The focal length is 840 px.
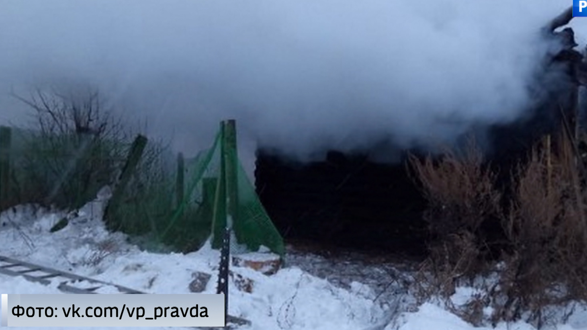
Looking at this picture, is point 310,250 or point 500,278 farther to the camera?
point 310,250

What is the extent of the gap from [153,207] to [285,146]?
1700 mm

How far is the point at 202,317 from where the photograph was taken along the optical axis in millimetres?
6049

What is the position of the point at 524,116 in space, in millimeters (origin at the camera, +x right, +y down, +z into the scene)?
(2394, -504, 8593)

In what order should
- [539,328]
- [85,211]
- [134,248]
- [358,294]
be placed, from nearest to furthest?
[539,328] < [358,294] < [134,248] < [85,211]

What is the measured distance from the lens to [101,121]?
1048 cm

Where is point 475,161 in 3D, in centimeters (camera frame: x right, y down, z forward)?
(148, -3, 676)

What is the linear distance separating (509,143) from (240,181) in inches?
110

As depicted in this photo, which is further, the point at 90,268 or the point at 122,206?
the point at 122,206

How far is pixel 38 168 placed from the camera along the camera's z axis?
35.7 feet

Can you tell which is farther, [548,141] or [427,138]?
[427,138]

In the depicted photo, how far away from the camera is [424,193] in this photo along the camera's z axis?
7402 mm

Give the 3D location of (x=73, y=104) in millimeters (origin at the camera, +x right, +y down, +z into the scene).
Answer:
(-2747, -750, 10545)

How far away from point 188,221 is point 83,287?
1.71 m

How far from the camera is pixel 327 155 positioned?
975cm

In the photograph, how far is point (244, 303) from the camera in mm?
6500

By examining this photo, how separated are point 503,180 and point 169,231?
334 centimetres

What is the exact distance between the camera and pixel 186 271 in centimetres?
714

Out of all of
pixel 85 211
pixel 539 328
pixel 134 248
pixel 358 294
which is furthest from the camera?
pixel 85 211

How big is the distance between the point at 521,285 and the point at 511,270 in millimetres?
125

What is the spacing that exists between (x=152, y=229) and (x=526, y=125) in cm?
402

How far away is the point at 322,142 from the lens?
31.8 feet

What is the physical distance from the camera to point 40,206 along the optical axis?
10.6 meters
